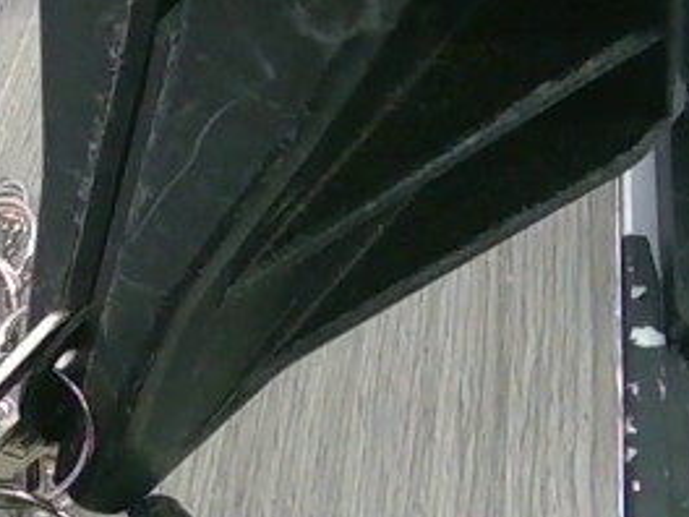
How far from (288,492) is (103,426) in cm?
17.7

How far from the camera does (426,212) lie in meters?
0.134

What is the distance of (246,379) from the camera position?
0.135 m

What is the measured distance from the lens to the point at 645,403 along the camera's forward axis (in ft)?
1.069

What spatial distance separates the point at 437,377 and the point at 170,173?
23.1 centimetres

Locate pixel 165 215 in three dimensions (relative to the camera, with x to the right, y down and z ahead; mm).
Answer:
(-16, -4, 102)

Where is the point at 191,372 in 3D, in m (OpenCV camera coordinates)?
(-0.017, 0.012, 0.122)

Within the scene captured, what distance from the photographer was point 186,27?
0.092m

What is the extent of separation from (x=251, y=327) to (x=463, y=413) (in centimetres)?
19.6

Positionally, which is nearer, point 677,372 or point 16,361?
point 16,361

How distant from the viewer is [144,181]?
10.1 cm

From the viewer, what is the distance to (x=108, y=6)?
97 mm

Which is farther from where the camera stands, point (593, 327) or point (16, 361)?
point (593, 327)

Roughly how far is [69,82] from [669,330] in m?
0.266

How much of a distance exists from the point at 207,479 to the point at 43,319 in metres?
0.179

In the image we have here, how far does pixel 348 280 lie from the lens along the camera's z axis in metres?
0.136

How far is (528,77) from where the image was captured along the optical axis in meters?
0.116

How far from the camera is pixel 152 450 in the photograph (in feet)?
0.418

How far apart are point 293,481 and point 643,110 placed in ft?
0.602

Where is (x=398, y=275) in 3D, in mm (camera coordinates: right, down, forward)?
(5, 2, 135)
